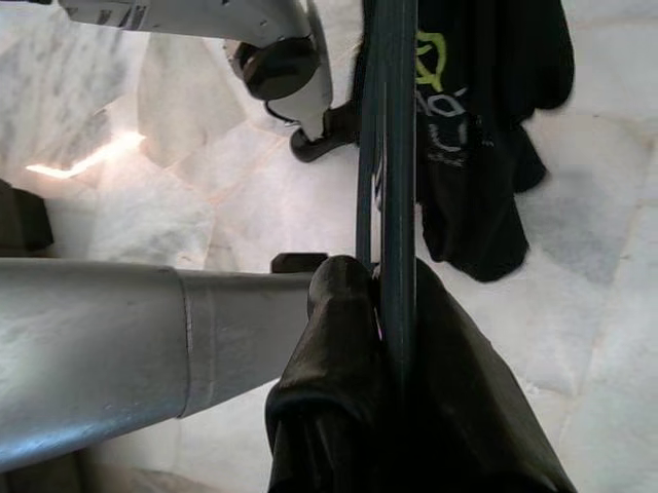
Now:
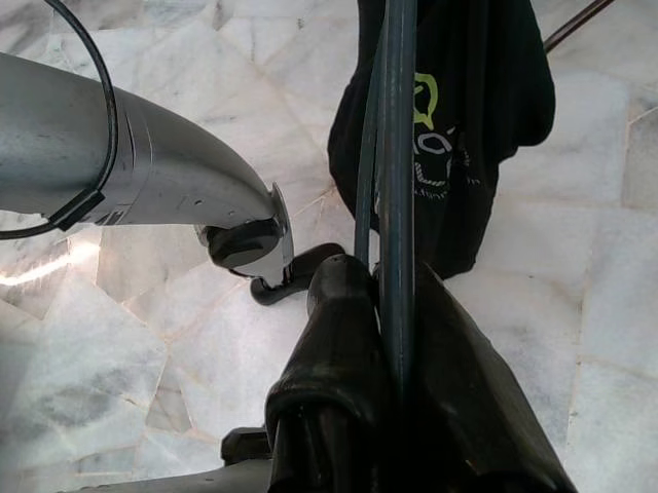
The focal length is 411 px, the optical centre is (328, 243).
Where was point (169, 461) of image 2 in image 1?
hidden
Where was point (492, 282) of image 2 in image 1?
[550, 126]
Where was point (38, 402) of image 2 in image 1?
[107, 261]
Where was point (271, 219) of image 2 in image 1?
[308, 38]
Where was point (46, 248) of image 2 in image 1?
[87, 119]
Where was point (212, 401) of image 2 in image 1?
[260, 255]
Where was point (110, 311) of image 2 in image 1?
[157, 177]
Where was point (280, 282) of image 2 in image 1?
[320, 135]
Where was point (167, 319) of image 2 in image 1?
[210, 182]
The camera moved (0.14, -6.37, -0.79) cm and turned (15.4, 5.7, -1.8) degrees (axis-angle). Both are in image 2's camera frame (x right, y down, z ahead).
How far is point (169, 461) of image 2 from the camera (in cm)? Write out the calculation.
In image 1: hidden, so can't triangulate
Depth by eye ~ 72.0 cm
